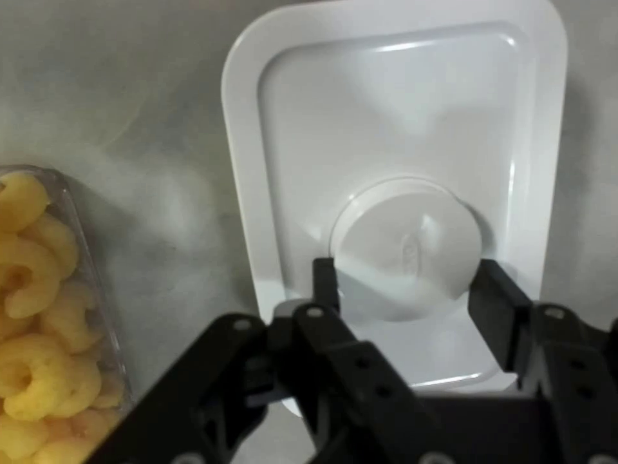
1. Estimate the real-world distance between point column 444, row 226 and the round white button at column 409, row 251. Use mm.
14 millimeters
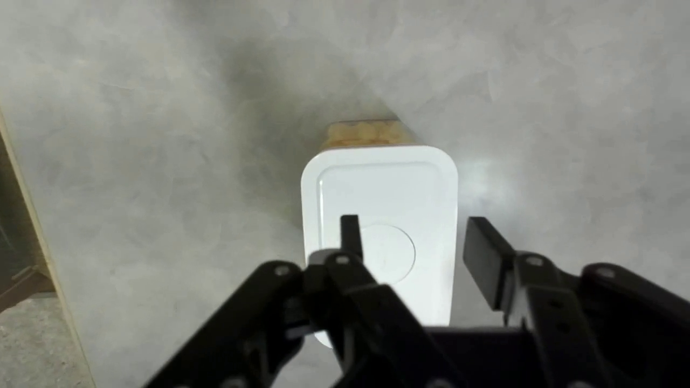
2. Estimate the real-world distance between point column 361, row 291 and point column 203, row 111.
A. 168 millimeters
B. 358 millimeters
B. 358 millimeters
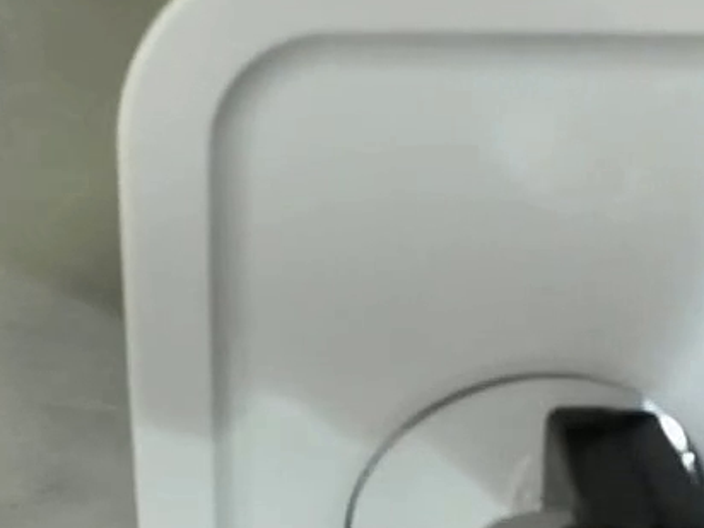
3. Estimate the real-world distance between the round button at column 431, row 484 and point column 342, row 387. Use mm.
20 millimeters
